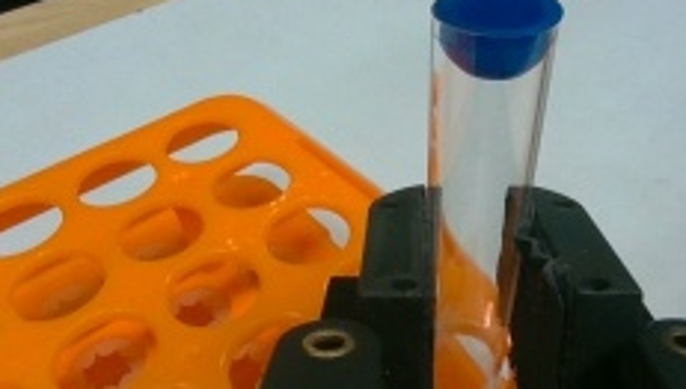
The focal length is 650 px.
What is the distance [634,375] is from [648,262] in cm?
13.0

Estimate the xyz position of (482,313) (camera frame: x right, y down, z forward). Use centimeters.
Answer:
(1.9, 1.6, 8.6)

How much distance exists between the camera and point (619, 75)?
10.18 inches

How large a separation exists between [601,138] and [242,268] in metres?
0.15

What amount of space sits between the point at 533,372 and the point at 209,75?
22.8cm

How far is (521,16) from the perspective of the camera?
63mm

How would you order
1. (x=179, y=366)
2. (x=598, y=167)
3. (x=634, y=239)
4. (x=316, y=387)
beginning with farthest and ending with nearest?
(x=598, y=167) > (x=634, y=239) > (x=179, y=366) > (x=316, y=387)

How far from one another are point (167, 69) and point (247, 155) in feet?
0.48

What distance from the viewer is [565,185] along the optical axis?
0.698ft

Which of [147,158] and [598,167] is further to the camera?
[598,167]

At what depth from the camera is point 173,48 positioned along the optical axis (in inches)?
11.88

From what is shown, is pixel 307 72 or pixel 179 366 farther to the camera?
pixel 307 72

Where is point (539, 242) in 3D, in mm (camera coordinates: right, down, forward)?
(27, 6, 85)

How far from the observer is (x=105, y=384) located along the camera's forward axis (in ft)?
0.39

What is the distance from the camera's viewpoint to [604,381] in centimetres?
7.5

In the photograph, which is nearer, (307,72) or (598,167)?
(598,167)

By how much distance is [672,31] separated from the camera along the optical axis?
0.28 meters

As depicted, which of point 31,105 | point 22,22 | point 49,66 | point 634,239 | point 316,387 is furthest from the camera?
point 22,22

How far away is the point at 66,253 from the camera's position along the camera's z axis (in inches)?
5.53

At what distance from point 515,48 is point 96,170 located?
122mm

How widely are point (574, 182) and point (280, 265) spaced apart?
123 mm

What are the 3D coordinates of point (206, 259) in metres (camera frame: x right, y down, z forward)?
(-0.028, 0.014, 0.136)

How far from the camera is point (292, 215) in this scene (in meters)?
0.14
